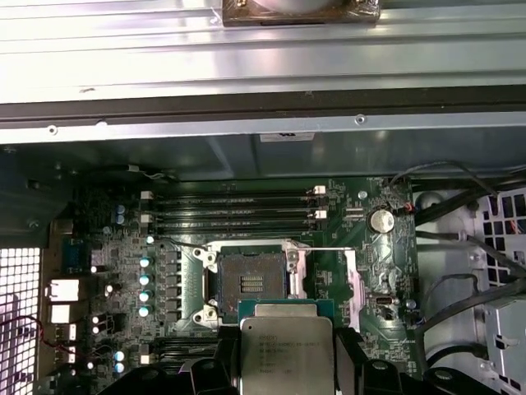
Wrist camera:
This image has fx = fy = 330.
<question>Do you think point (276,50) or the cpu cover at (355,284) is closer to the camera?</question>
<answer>cpu cover at (355,284)</answer>
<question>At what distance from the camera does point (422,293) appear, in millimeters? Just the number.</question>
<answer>286</answer>
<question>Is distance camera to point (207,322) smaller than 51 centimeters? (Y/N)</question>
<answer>Y</answer>
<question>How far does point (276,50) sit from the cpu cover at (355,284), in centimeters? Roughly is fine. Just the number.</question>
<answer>24</answer>
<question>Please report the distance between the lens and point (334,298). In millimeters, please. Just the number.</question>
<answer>275</answer>
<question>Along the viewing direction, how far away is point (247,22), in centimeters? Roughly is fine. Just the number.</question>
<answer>33</answer>
